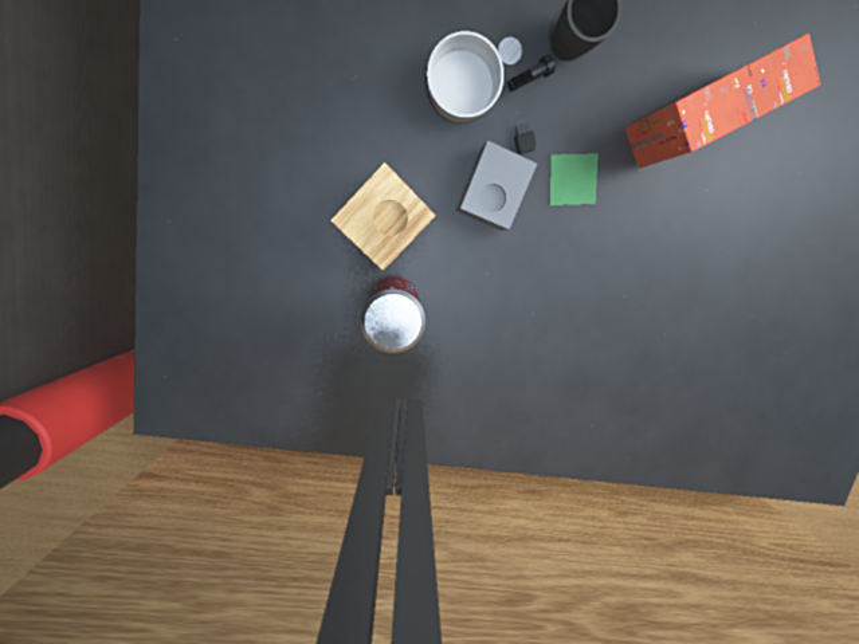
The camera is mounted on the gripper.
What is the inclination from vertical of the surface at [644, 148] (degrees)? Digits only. 0
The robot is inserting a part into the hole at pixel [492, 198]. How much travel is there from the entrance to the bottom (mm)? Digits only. 6
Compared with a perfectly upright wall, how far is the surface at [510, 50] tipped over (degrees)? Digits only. 90
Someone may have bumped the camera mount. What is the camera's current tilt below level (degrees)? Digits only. 77
